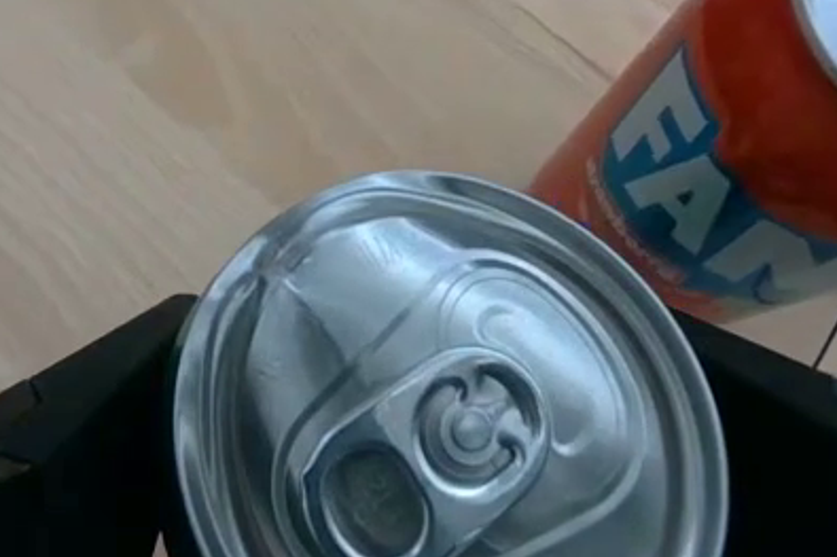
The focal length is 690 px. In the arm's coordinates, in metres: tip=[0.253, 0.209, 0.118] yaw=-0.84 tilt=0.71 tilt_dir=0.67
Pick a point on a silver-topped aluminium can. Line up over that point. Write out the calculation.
Silver-topped aluminium can: pixel (450, 388)
Going straight down, the gripper lands at: (416, 318)
Offset right in the picture ≈ -0.003 m
Offset up in the picture ≈ -0.014 m
Picture right, in the arm's axes = (cos(yaw), sin(yaw)) = (cos(-0.84), sin(-0.84)) = (0.667, -0.745)
Picture up, in the arm's axes = (-sin(yaw), cos(yaw)) = (0.745, 0.667)
Move = offset right × picture right + offset up × picture up = -0.003 × (0.667, -0.745) + (-0.014) × (0.745, 0.667) = (-0.012, -0.007) m
Goal = tip + move = (0.253, 0.209) + (-0.012, -0.007) = (0.241, 0.202) m
Length of the move = √((-0.012)² + (-0.007)²) = 0.014 m
Lined up to begin with (within 0.02 m)? 0.014 < 0.02, so yes
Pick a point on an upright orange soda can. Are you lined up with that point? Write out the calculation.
Upright orange soda can: pixel (778, 134)
Going straight down, the gripper lands at: (416, 318)
Offset right in the picture ≈ 0.055 m
Offset up in the picture ≈ 0.026 m
Picture right, in the arm's axes = (cos(yaw), sin(yaw)) = (cos(-0.84), sin(-0.84)) = (0.667, -0.745)
Picture up, in the arm's axes = (-sin(yaw), cos(yaw)) = (0.745, 0.667)
Move = offset right × picture right + offset up × picture up = 0.055 × (0.667, -0.745) + 0.026 × (0.745, 0.667) = (0.056, -0.024) m
Goal = tip + move = (0.253, 0.209) + (0.056, -0.024) = (0.309, 0.185) m
Length of the move = √(0.056² + (-0.024)²) = 0.061 m
Lined up (within 0.02 m)? 0.061 ≥ 0.02, so no
